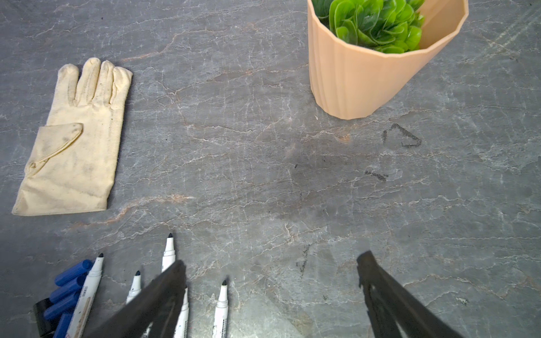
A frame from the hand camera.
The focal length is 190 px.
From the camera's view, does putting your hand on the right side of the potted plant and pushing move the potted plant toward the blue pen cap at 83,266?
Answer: yes
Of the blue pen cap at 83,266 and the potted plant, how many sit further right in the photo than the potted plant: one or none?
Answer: none
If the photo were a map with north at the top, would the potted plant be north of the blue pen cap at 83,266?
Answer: yes
